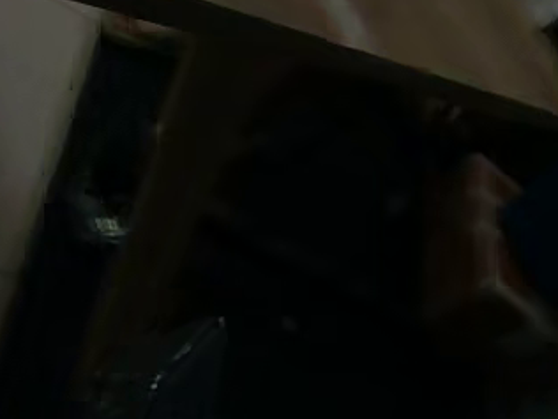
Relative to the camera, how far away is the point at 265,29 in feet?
0.758

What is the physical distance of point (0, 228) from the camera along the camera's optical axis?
94.9 centimetres

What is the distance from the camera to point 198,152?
0.472 meters

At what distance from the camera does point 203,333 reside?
0.328 ft

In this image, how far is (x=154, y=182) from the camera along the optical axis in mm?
501

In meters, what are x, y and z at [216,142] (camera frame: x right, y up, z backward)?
(-0.039, 0.042, -0.467)

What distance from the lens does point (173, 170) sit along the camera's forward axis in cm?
48.6

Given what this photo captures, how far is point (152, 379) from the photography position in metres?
0.081

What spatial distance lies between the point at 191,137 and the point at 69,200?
1.948 feet

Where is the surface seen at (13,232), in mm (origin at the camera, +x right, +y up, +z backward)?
(-335, -32, -956)

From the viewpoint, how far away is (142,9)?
0.211 m

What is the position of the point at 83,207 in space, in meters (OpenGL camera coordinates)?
(-0.265, 0.000, -1.026)

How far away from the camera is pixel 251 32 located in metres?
0.231
